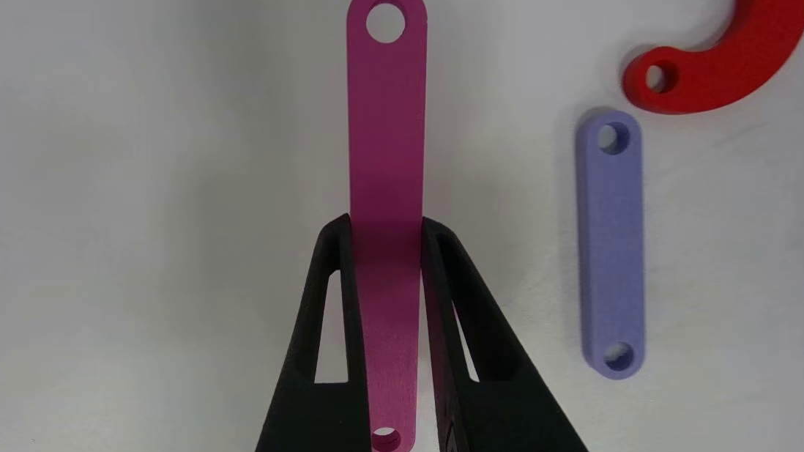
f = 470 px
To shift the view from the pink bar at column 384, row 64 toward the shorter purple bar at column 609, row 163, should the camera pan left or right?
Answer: right
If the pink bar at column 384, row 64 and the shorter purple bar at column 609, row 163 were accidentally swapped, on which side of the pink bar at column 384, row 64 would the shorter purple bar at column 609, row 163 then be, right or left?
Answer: left
